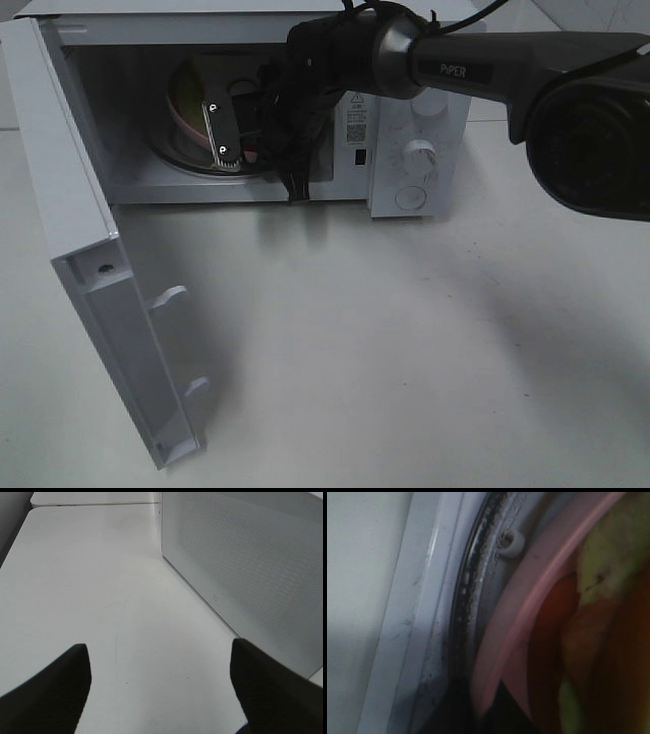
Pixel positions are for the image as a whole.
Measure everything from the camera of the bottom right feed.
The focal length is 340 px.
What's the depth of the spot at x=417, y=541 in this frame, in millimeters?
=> 123 millimeters
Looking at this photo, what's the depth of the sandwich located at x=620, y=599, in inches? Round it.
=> 4 inches
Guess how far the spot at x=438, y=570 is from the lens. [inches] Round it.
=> 5 inches
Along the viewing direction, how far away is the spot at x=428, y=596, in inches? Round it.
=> 5 inches
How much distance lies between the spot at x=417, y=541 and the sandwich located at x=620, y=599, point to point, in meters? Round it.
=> 0.07 meters
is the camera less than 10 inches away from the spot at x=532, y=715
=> Yes
